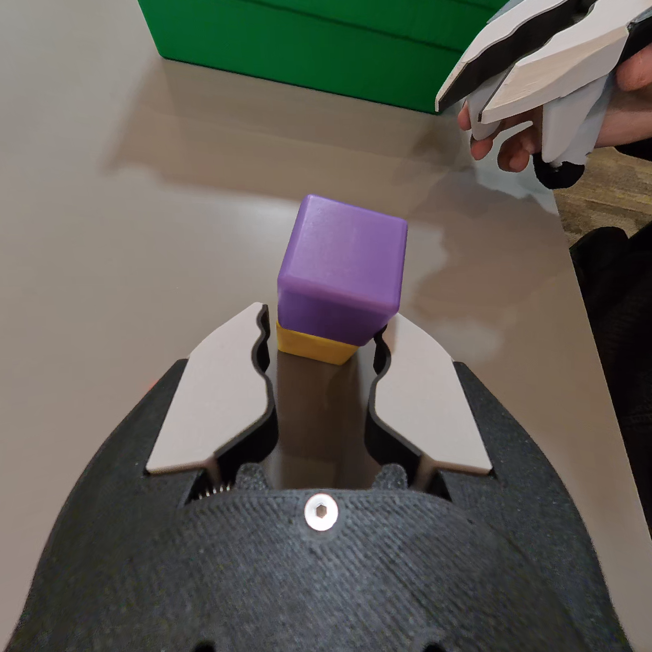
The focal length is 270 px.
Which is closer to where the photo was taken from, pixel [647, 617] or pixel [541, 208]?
pixel [647, 617]

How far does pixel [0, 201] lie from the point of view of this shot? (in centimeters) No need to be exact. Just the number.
17

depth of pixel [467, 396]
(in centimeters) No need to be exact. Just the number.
8

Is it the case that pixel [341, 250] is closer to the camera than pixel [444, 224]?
yes

